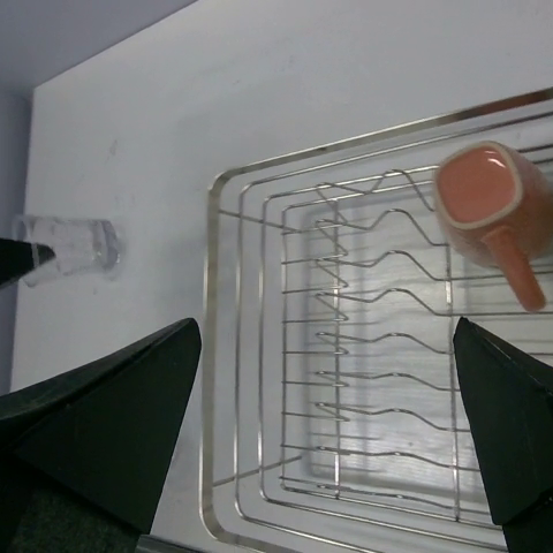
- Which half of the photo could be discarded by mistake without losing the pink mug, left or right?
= left
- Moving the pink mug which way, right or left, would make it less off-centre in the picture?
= left
